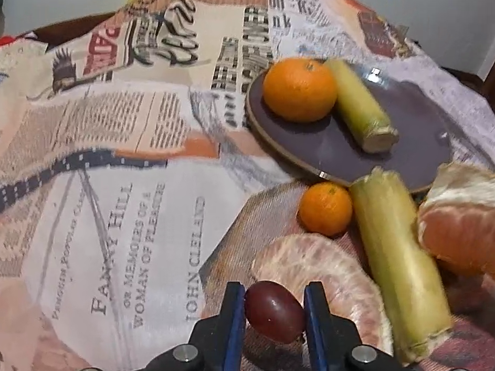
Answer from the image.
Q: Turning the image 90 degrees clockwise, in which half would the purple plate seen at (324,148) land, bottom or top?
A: Bottom
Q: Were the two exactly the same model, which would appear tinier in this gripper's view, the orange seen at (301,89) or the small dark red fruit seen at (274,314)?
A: The orange
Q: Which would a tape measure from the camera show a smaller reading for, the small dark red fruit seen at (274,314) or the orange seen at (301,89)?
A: The small dark red fruit
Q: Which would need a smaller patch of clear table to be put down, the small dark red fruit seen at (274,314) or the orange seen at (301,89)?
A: The small dark red fruit
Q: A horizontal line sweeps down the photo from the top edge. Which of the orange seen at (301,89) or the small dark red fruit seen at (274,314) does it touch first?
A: The orange
